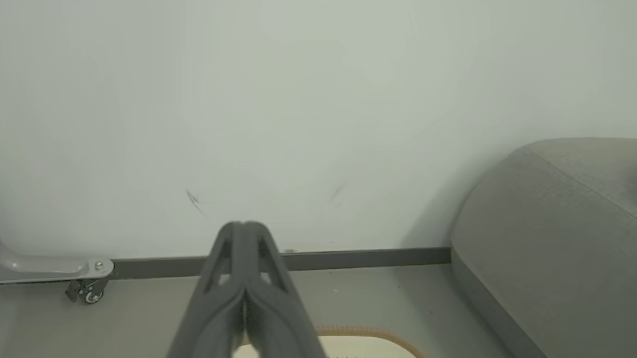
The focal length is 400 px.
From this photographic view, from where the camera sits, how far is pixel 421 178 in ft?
2.523

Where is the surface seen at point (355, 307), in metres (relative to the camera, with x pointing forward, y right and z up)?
(0.751, 0.068, -0.238)

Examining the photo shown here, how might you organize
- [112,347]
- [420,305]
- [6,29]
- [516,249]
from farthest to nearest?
[420,305] → [516,249] → [112,347] → [6,29]

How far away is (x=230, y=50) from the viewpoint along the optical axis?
0.547 metres

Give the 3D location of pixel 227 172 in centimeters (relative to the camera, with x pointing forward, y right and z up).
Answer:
(64.7, -14.9, 0.9)

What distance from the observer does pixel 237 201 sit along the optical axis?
684 millimetres

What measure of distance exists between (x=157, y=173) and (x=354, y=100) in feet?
1.108

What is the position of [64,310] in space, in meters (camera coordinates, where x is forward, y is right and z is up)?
(0.606, -0.426, -0.225)

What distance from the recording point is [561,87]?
741 mm

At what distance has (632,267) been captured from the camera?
20.16 inches

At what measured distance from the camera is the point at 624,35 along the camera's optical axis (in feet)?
2.352

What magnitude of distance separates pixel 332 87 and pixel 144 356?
50.9cm

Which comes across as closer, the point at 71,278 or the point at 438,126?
the point at 71,278

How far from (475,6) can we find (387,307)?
525 mm

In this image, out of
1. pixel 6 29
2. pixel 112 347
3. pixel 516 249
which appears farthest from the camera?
pixel 516 249

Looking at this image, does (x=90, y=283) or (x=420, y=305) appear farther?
(x=420, y=305)

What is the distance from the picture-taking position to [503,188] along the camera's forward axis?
27.41 inches

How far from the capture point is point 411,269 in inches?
34.26

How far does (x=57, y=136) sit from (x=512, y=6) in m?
0.706

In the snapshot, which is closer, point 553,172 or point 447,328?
point 553,172

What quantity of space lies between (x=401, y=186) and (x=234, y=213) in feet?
1.020

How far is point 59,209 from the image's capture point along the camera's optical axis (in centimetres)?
58.8

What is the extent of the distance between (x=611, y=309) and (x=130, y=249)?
70.3cm
